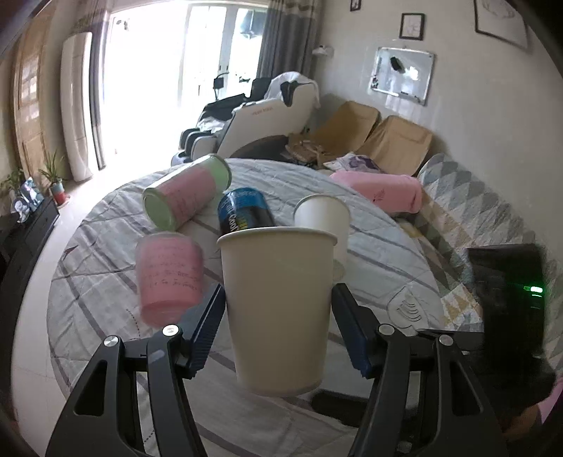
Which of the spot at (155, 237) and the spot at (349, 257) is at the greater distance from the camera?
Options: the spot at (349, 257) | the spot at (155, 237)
the spot at (349, 257)
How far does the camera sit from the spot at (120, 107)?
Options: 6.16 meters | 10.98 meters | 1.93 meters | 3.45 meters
1.93 meters
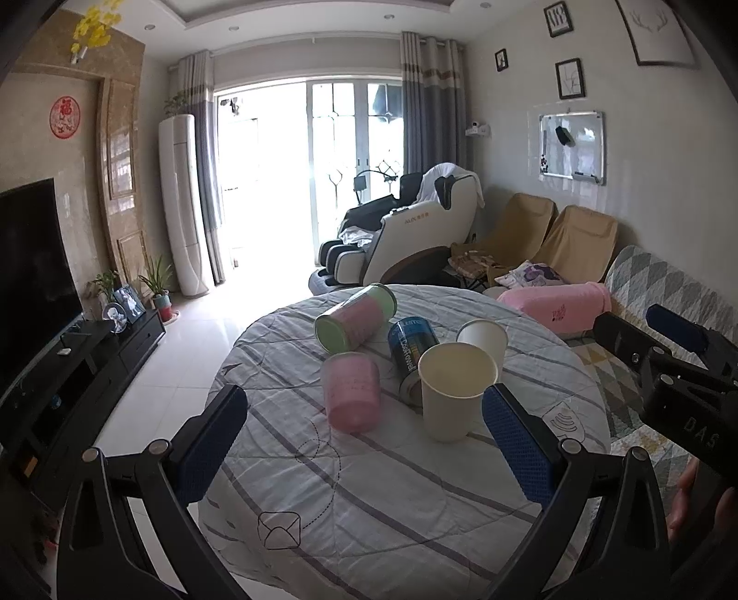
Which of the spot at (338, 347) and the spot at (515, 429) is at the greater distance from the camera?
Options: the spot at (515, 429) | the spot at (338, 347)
the spot at (338, 347)
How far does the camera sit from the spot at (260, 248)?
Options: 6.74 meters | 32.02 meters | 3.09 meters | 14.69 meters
3.09 meters
